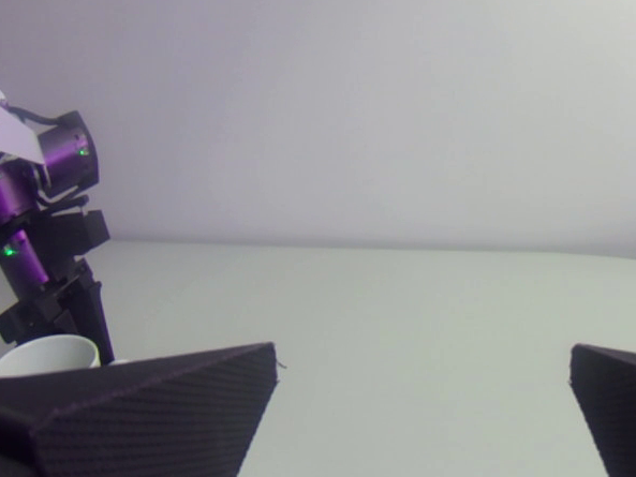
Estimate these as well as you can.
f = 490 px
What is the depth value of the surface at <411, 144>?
0.749 metres
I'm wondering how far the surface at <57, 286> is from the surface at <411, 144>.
0.560 metres
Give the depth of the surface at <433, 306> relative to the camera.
0.566 metres
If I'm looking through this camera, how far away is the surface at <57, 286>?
0.367 metres
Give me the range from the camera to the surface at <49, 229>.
0.353 metres
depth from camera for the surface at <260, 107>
0.801 metres
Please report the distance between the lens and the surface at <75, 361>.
0.307 metres
